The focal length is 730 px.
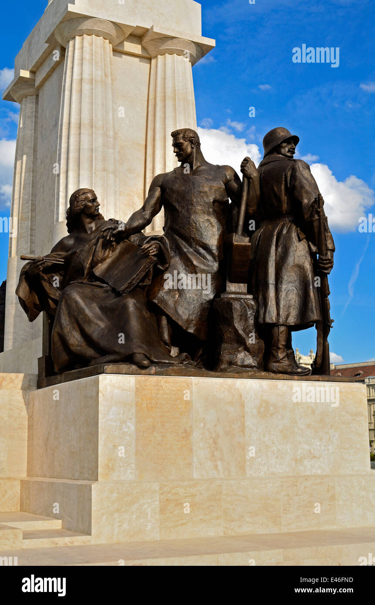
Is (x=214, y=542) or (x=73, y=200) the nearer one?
(x=214, y=542)

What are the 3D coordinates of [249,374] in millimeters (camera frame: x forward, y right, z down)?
(8688, 736, 858)

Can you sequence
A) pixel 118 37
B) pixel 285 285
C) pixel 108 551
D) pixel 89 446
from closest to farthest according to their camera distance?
pixel 108 551 < pixel 89 446 < pixel 285 285 < pixel 118 37

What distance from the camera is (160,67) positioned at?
17047mm

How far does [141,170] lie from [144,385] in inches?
382

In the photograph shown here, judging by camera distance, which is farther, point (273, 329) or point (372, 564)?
point (273, 329)

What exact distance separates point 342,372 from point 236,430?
66.9 meters

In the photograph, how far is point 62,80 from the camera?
17250 millimetres

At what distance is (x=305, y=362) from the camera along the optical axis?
2494 inches

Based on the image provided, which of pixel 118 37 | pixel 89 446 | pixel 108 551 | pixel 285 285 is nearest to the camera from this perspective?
pixel 108 551

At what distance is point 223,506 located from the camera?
7.79 metres

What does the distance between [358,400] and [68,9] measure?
11.2 meters

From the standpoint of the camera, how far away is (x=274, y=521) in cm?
804

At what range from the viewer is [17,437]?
9.94 meters

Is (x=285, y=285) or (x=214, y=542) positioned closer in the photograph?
(x=214, y=542)

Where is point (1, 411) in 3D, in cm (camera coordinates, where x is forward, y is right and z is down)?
(988, -252, 148)

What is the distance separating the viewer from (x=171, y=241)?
9.70m

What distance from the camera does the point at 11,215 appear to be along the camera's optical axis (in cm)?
1888

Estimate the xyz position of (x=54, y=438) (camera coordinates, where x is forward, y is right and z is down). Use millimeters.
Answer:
(8969, -1633, 1678)

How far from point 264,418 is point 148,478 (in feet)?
5.30

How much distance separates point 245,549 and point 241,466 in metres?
1.65

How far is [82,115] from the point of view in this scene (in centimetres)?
1600

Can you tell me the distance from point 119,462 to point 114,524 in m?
0.67
